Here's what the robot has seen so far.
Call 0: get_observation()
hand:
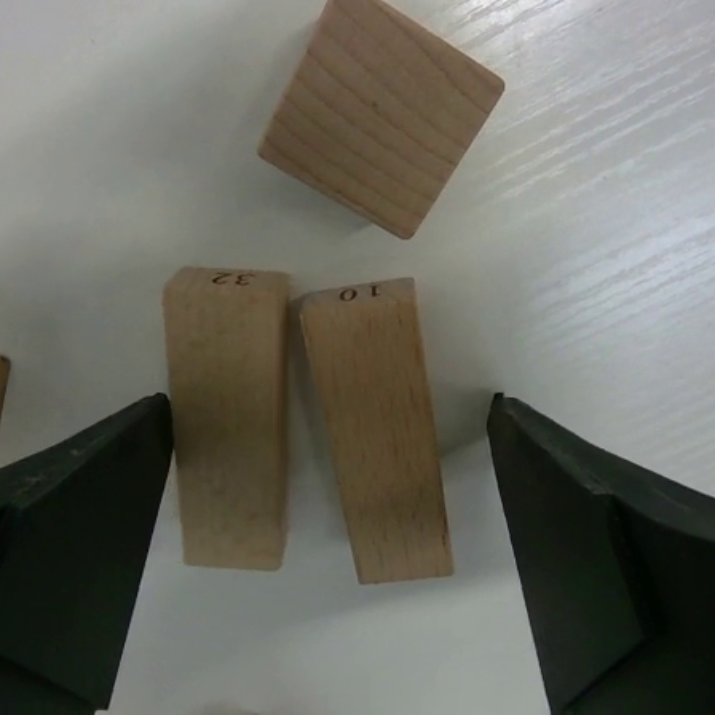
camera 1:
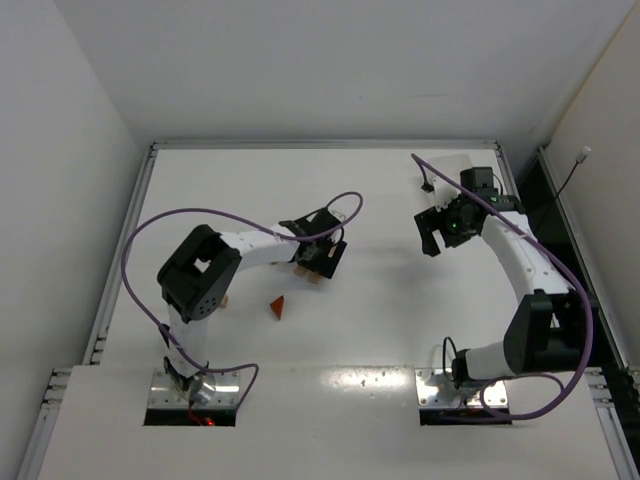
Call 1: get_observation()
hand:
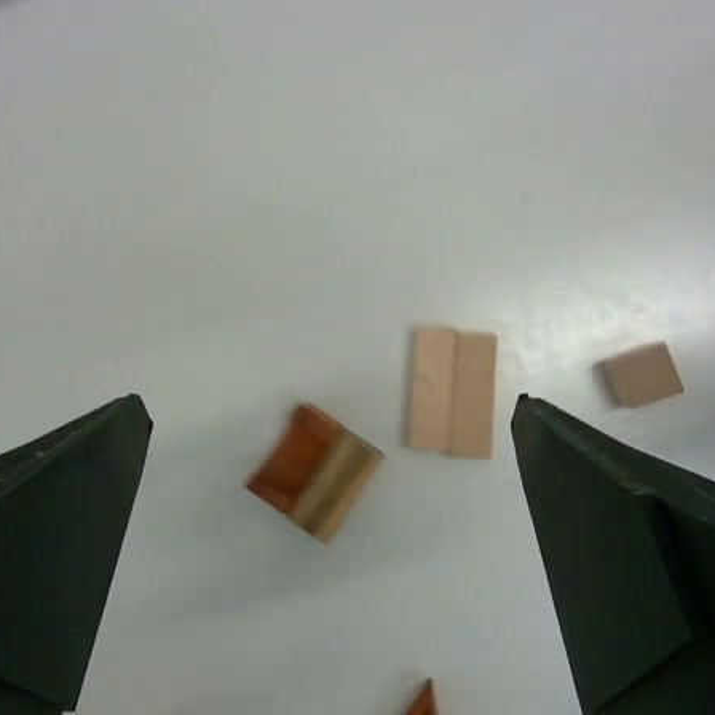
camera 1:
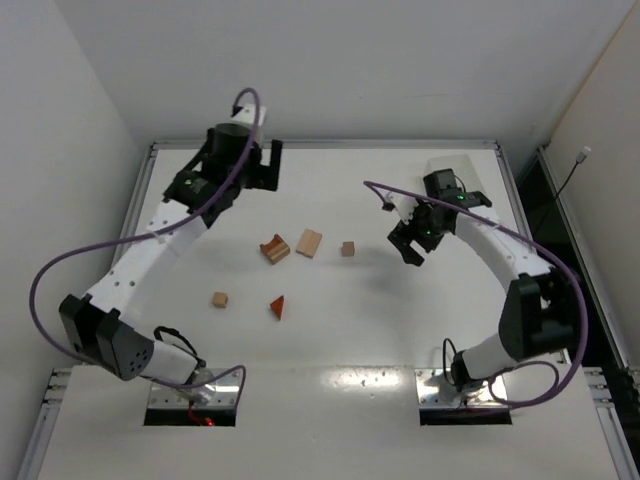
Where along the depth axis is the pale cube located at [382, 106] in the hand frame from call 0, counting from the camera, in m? 0.099 meters.
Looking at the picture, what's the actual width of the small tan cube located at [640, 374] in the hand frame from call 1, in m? 0.041 meters.
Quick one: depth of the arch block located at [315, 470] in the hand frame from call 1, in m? 0.374 meters.
